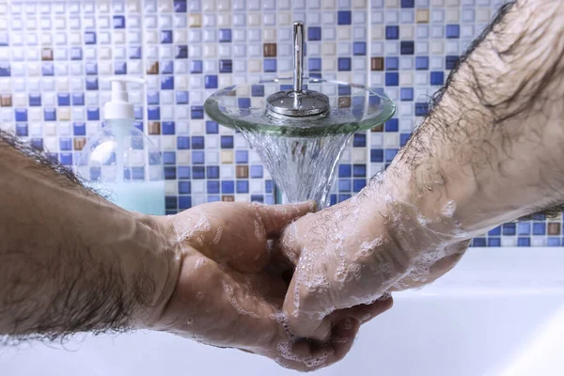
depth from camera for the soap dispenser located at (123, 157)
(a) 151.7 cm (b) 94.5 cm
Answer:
b
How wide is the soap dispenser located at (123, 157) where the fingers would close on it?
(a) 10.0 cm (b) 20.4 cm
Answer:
a
